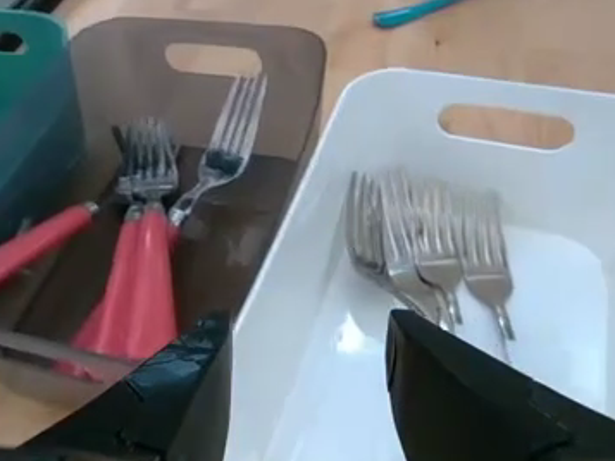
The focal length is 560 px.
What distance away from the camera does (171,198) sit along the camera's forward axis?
30.9 centimetres

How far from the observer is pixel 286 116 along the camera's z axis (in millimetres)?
303

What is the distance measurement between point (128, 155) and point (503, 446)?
0.307 meters

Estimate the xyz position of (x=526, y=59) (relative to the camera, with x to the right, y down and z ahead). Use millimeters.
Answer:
(150, -118, 405)

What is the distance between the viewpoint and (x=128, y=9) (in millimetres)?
484

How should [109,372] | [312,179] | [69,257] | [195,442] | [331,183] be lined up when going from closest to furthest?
[195,442]
[109,372]
[312,179]
[331,183]
[69,257]

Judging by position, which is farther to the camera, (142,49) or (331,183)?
(142,49)

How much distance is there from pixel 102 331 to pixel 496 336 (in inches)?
6.69

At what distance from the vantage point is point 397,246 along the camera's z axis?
0.907 ft

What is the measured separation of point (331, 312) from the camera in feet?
0.868

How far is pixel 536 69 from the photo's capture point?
15.58 inches

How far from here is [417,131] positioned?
0.909 ft

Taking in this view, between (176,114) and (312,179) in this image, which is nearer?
(312,179)

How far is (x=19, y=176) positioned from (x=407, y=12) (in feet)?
1.029

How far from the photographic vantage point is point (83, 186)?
331 millimetres

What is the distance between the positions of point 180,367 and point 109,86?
287 millimetres

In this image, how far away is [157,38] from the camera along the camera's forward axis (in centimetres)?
30.7

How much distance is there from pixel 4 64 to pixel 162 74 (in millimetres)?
115

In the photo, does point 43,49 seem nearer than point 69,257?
No

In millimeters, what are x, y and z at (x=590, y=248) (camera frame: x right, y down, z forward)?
(137, 9, 286)

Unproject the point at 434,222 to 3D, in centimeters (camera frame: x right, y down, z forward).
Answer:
(6.3, -0.4, 28.7)

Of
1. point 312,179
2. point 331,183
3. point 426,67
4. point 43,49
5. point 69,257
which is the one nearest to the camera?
point 312,179

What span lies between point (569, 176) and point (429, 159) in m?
0.063
